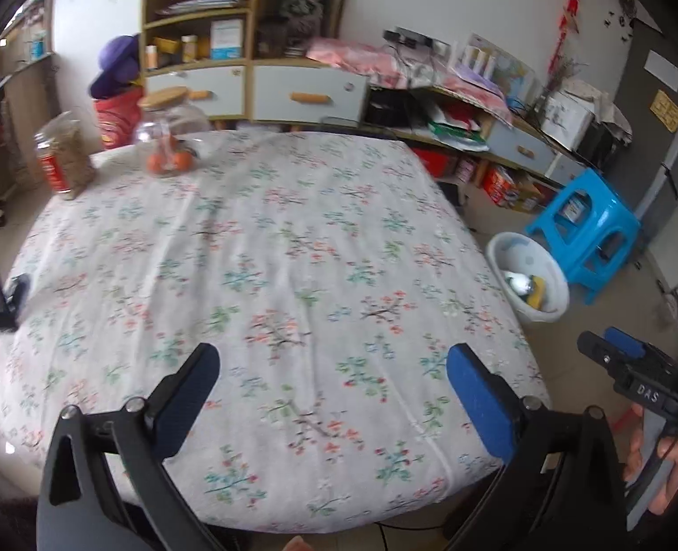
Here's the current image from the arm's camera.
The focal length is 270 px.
**Estimate the camera's range to the point at (255, 387). Answer in a sentence.**
The camera sees the point at (255, 387) at a depth of 20.7cm.

**Guess how far the floral tablecloth at (276, 266) is from the lens. Answer in a sentence.**
Measured from the camera, the floral tablecloth at (276, 266) is 28.8cm away.

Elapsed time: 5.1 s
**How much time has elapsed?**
5.1 seconds have elapsed.

**How much distance separates the camera from the point at (525, 149)? Answer in a sentence.**
From the viewpoint of this photo, the point at (525, 149) is 92.6cm away.

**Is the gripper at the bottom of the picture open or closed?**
The gripper is open.

**What is the true 3D distance from the point at (255, 387) to the floral tablecloth at (276, 266)? Answer in a sentence.**
The Euclidean distance from the point at (255, 387) to the floral tablecloth at (276, 266) measures 13.1cm.

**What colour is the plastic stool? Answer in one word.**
Blue

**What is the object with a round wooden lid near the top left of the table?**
It is a clear glass jar with some orange-red items inside.

